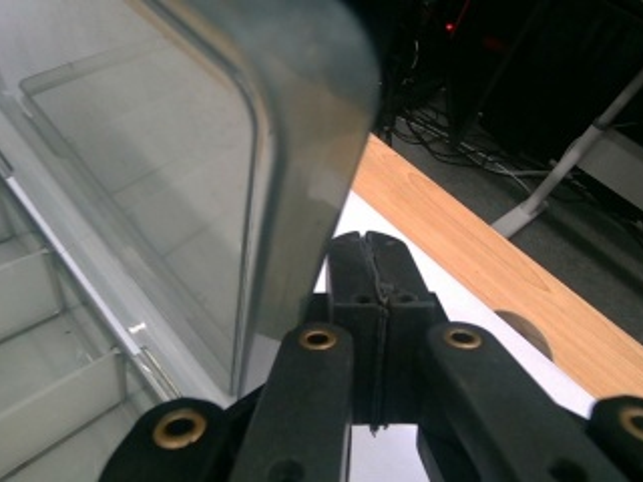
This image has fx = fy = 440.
- sensor-to-point at (420, 67) distance: 1.7 metres.
- the point at (583, 175) depth value: 1.7 metres.
- nearest pick (the point at (386, 384), the point at (563, 219)): The point at (386, 384).
- the point at (420, 67) distance from the point at (374, 376): 1.8 metres.
- the point at (607, 294) z distance from camera: 1.4 metres.
- measured distance the point at (607, 294) to the point at (583, 175): 0.5 metres.
- proximity winner the point at (117, 428) vs the point at (374, 376): The point at (374, 376).
- Euclidean distance the point at (563, 219) to the point at (386, 384): 1.8 metres.
